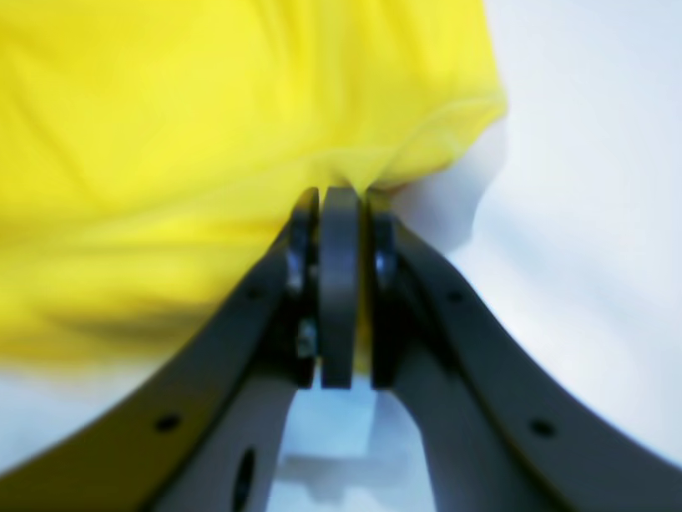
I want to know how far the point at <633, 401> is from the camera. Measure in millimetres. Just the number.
177
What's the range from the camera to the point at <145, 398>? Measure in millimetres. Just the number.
63
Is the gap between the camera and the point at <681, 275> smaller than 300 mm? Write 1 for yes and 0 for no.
1
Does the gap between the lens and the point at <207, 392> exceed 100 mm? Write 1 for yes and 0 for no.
0
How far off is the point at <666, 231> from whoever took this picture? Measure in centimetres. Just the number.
17.6
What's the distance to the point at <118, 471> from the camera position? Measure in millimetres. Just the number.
51
